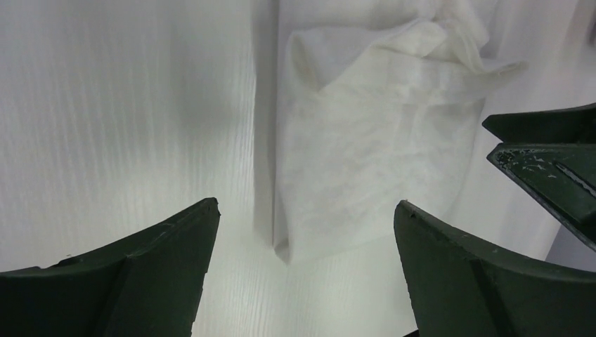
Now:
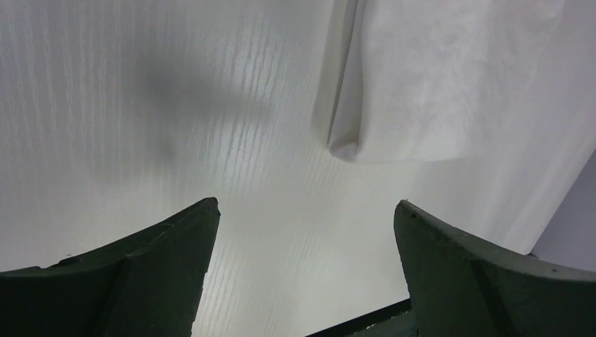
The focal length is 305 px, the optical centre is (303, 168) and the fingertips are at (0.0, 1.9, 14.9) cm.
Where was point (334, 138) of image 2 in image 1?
[276, 241]
